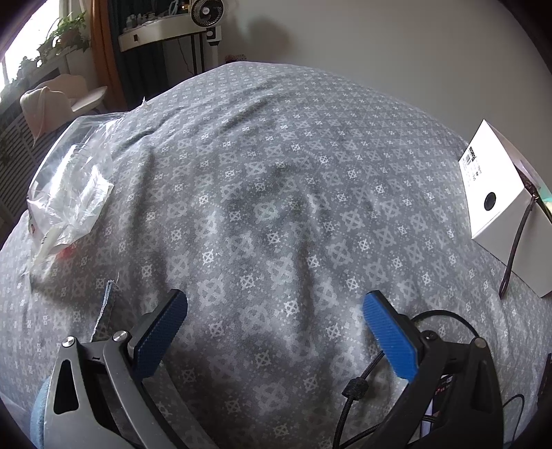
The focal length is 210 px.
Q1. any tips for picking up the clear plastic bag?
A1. pinch a raised fold, lift slowly

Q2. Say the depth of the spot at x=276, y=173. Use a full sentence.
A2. The distance between the lens and the spot at x=276, y=173 is 8.3 inches.

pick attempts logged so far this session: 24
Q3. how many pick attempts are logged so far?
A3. 24 attempts

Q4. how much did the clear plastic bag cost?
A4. can't tell from a photo

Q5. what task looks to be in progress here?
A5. unclear, gripper is open and holding nothing

